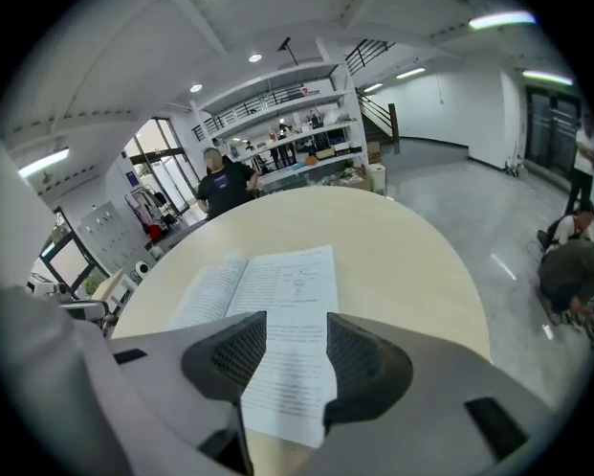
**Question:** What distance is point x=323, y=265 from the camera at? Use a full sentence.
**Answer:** The distance from the camera to point x=323, y=265 is 0.222 m.

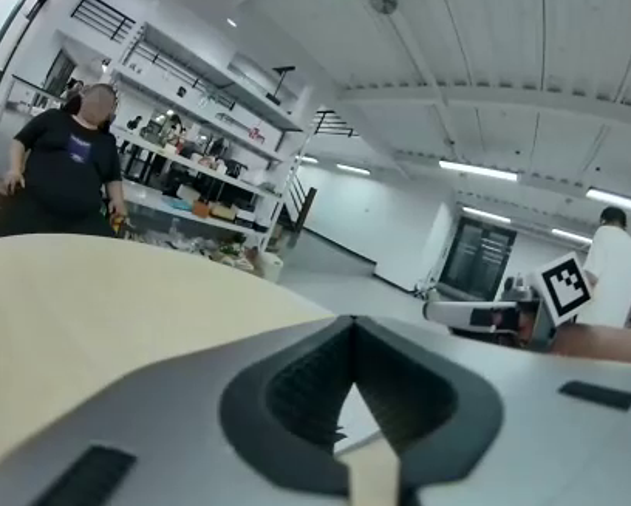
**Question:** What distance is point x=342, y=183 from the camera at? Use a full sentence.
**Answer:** The distance from the camera to point x=342, y=183 is 5.917 m.

